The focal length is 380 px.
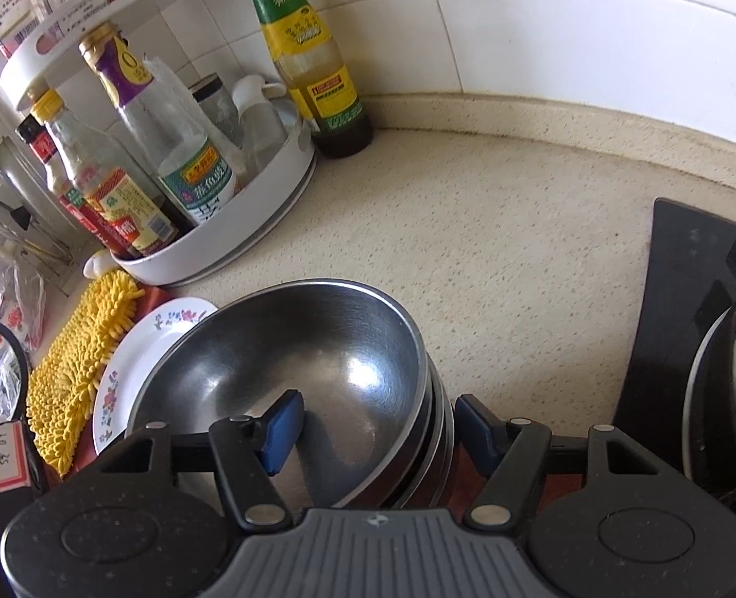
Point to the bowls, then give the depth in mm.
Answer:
(292,361), 163 mm

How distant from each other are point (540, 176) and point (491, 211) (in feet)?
0.211

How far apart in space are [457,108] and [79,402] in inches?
19.85

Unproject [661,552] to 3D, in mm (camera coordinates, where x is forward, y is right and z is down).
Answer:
(37, 46, 39)

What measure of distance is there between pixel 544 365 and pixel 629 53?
0.270 metres

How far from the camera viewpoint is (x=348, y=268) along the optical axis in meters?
0.316

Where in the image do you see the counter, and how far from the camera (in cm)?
[477,243], 28.6 cm

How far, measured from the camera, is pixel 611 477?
5.8 centimetres

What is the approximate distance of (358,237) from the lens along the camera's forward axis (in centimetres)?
33.4

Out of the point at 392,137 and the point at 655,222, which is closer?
the point at 655,222

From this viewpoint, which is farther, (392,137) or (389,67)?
(392,137)

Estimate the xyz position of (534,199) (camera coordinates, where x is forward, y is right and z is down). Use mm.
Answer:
(292, 138, -84)

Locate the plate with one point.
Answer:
(132, 366)

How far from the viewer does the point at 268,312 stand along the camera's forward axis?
16.3 cm

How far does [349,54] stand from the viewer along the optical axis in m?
0.379

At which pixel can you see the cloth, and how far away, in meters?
(75, 377), 0.331 meters

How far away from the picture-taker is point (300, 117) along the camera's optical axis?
0.396 metres

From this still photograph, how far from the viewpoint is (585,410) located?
18.9 centimetres

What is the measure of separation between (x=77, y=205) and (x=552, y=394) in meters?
0.461

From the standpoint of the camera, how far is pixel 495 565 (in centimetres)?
4.3
